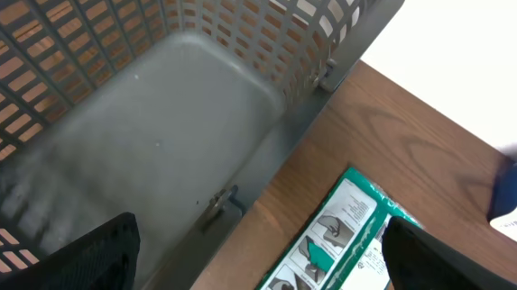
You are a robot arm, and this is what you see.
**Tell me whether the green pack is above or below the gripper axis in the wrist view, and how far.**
0.260 meters down

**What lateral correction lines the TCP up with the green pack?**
0.092 meters to the right

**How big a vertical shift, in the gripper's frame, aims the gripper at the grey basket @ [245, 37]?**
0.003 meters up

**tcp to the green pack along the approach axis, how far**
approximately 0.204 meters

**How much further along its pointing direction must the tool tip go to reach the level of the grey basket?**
approximately 0.370 meters

